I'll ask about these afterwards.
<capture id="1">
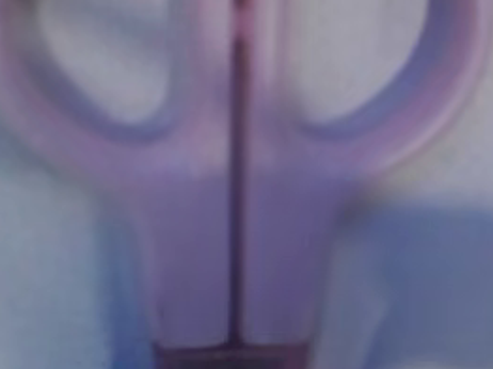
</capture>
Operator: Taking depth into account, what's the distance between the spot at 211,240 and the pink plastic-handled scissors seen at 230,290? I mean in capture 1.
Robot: 0.007 m.
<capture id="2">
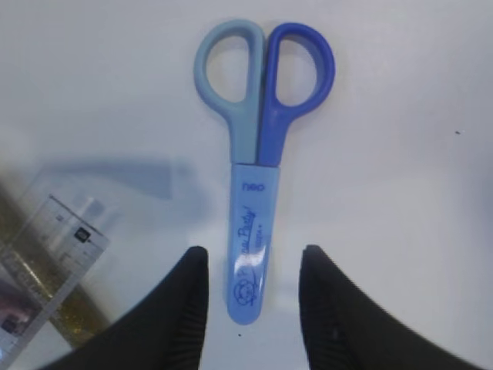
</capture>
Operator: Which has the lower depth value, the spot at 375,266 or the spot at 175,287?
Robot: The spot at 175,287.
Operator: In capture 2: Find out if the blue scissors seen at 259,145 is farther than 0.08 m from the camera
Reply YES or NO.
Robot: YES.
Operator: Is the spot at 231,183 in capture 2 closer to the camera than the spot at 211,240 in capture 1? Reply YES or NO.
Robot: NO.
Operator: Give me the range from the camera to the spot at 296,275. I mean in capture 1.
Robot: 0.106 m.
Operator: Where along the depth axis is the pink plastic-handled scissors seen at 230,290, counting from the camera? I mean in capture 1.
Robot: 0.105 m.
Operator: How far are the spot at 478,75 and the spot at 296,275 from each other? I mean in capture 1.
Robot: 0.030 m.
